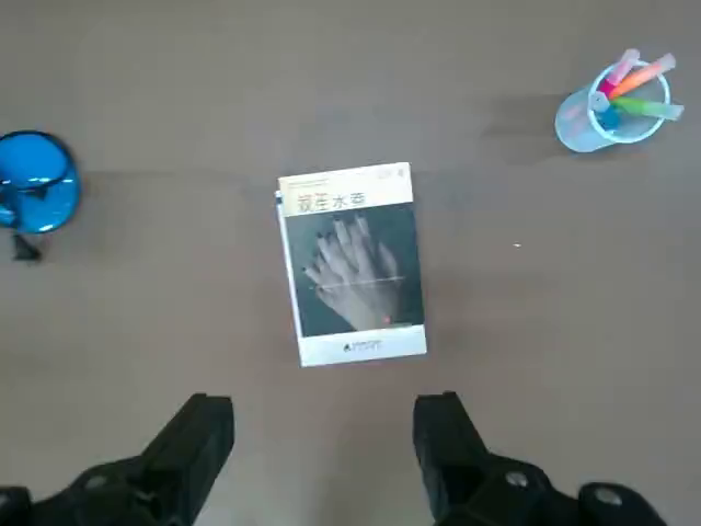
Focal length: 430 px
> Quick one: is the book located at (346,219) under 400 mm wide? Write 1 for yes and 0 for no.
1
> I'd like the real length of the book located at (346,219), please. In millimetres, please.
around 254 mm
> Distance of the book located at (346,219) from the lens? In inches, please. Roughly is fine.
Close to 22 in.
